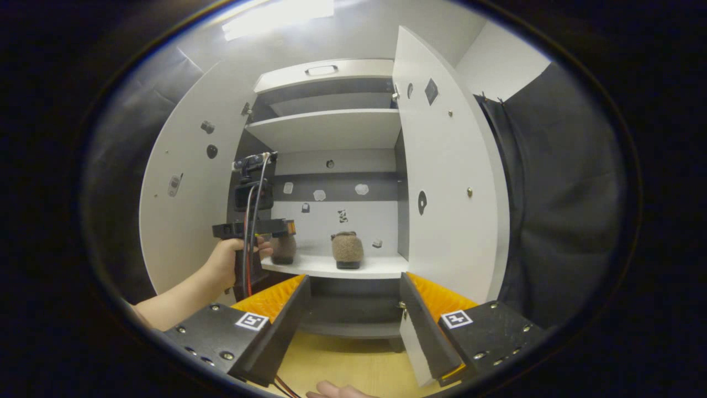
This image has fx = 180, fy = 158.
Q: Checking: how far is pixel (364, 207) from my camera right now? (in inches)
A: 25.5 in
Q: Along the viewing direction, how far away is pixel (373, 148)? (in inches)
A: 26.3 in
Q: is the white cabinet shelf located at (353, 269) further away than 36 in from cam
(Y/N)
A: N
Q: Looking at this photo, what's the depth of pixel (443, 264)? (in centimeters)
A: 18.0 cm
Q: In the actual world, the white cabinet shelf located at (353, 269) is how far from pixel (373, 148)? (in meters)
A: 0.514 m
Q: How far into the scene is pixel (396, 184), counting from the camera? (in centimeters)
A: 64.6 cm
